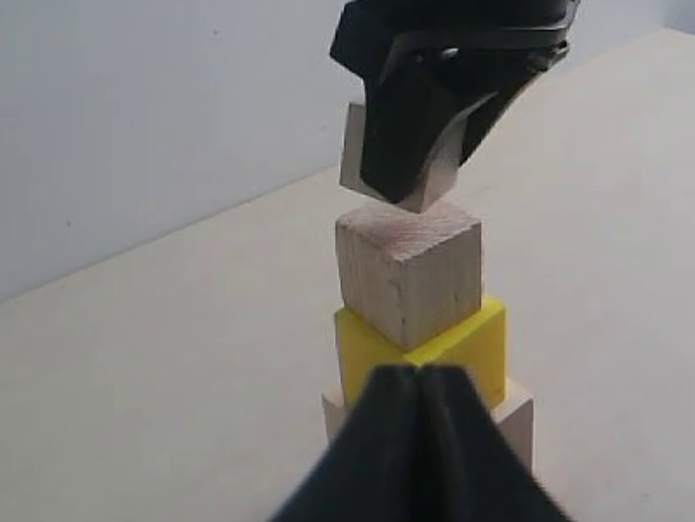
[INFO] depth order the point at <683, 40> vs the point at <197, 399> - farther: the point at <683, 40>
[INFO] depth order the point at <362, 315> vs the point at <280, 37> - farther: the point at <280, 37>
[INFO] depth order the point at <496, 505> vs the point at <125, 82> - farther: the point at <125, 82>
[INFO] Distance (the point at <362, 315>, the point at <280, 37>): 41.6 centimetres
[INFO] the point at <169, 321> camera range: 66.6 centimetres
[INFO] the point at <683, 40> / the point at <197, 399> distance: 78.7 centimetres
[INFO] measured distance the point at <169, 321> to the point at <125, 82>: 19.2 centimetres
